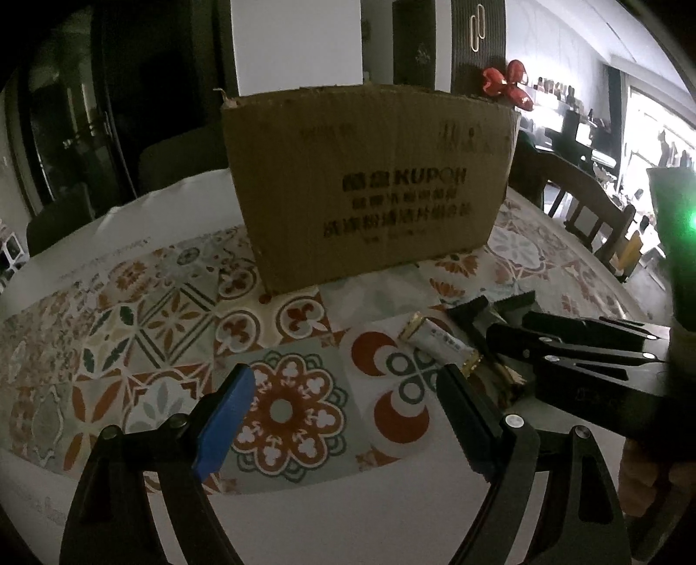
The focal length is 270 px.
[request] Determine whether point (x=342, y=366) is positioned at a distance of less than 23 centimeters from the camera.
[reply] yes
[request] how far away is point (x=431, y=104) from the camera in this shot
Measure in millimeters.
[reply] The camera is 134 millimeters from point (x=431, y=104).
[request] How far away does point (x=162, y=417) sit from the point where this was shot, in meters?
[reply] 0.141 meters or so.
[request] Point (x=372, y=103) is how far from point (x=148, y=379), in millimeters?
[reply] ~249 millimeters
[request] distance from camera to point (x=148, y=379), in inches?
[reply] I'd estimate 6.3 inches.
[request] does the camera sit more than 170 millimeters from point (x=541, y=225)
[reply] yes
